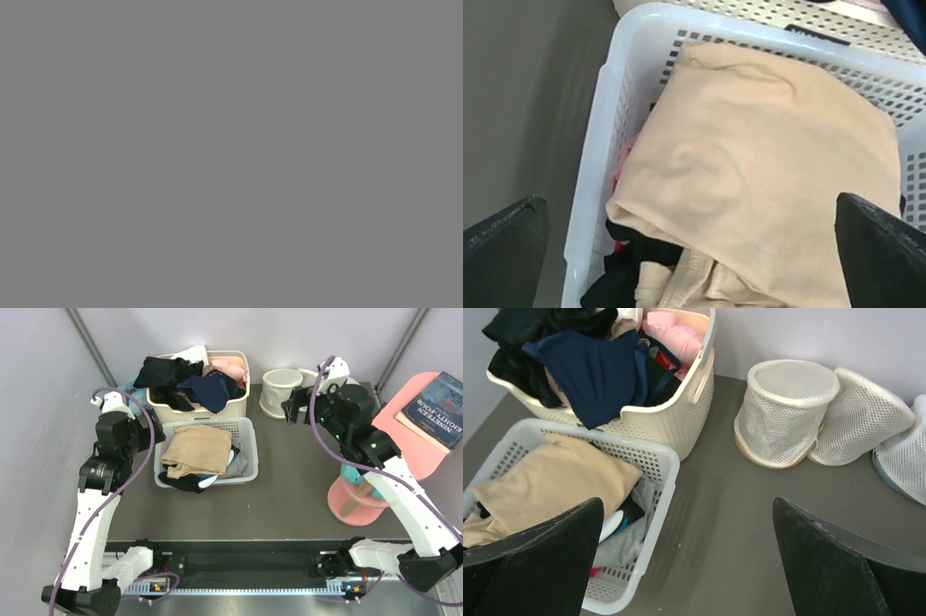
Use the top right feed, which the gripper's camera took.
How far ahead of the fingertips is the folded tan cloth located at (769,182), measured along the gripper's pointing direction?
~13.6 cm
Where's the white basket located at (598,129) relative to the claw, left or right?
left
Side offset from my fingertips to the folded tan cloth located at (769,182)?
6.0 cm right
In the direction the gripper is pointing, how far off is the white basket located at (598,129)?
~15.1 cm
